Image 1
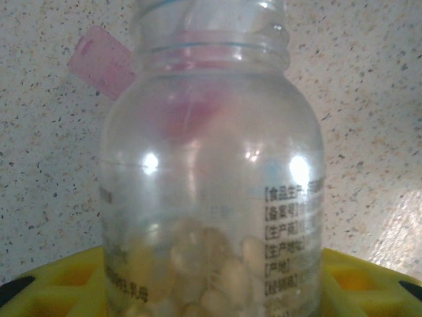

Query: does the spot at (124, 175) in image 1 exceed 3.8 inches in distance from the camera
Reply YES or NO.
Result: NO
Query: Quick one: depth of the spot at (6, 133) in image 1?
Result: around 7.1 inches
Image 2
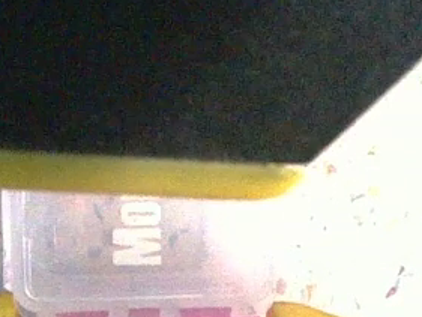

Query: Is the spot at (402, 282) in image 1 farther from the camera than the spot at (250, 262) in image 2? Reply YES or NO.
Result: NO
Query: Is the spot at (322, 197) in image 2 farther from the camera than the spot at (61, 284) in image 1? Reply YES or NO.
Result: YES
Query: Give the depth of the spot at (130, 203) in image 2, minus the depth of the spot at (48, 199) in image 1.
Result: -3.3 inches
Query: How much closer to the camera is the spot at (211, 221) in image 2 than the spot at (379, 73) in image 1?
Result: 3.0 inches
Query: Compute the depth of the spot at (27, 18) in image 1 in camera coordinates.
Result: around 7.6 inches
